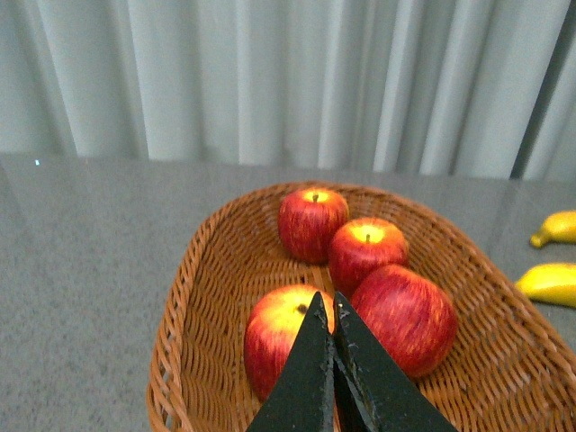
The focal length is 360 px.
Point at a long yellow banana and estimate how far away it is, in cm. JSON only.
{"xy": [549, 283], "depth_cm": 33.1}
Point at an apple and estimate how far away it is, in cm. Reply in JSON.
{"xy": [312, 211], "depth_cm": 32.7}
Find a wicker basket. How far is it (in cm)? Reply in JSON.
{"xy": [507, 378], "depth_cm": 22.5}
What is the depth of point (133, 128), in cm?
67.6
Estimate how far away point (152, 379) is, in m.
0.18
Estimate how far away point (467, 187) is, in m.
0.59
